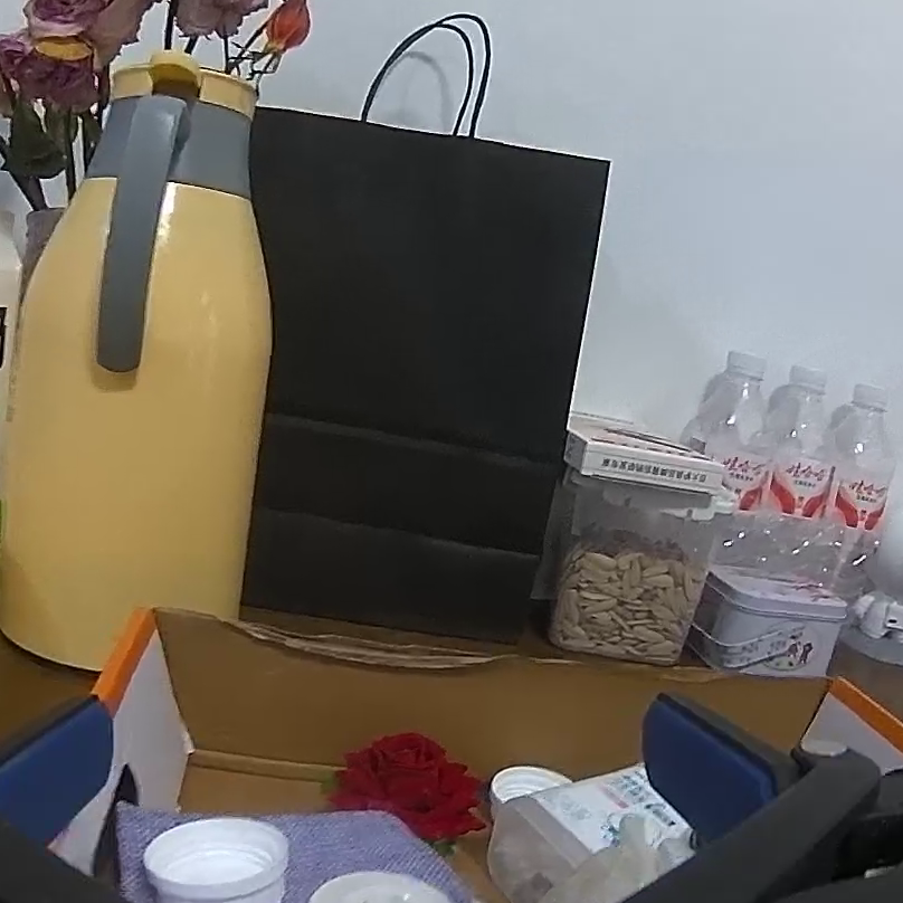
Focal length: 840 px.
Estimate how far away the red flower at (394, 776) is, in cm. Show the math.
Real size ~ 5.5 cm
Edges: (344, 758), (476, 807)
Size in pixels = sqrt((476 - 344)**2 + (807 - 758)**2) = 141 px
Depth = focal length * real size / size in pixels = 840 * 5.5 / 141 = 32.8 cm
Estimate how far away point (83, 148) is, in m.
0.492
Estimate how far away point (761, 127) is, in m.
0.595
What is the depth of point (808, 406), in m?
0.628
